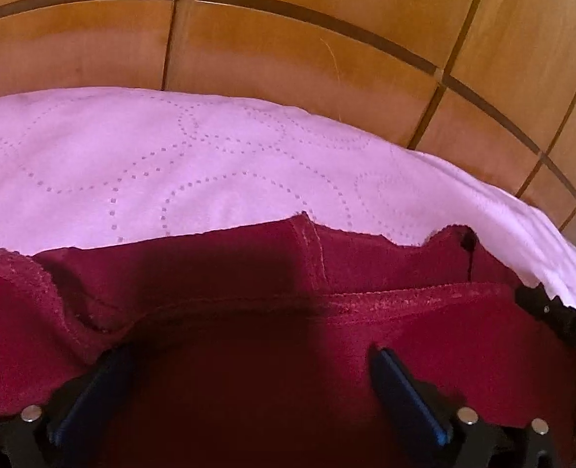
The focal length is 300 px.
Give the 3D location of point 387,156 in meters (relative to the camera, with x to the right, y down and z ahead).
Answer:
(0.126, -0.099, 0.359)

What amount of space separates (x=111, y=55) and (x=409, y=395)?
0.49 m

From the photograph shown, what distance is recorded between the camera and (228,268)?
140 millimetres

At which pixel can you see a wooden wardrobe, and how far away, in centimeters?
[248,28], 34.5 centimeters

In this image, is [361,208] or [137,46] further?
[137,46]

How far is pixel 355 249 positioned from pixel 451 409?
12.4 centimetres

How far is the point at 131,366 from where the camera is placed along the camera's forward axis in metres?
0.09

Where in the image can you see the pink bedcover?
(150, 166)

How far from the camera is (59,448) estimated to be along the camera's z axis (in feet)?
0.14

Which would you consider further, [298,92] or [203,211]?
[298,92]

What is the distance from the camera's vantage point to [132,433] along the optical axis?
7.7 cm

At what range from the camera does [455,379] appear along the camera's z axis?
4.81 inches

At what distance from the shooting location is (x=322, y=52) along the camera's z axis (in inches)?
15.18

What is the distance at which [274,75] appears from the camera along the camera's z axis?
0.40m

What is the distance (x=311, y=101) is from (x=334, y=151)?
0.17 m

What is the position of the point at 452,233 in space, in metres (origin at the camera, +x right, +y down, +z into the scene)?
(0.140, -0.004, 0.230)

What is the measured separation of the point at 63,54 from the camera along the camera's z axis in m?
0.29

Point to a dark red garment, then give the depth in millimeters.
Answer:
(239, 421), 92 millimeters

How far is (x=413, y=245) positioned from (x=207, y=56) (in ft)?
1.18

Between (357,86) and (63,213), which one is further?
(357,86)
